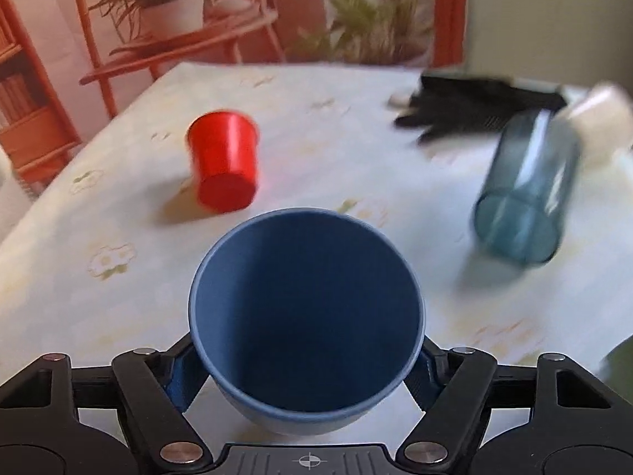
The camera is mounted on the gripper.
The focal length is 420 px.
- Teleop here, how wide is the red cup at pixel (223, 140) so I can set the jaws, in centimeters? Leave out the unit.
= 5.3
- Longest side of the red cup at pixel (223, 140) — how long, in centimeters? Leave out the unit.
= 8.5
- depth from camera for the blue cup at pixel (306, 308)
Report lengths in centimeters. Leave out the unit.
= 14.7
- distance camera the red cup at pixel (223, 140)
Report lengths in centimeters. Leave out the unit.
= 32.2
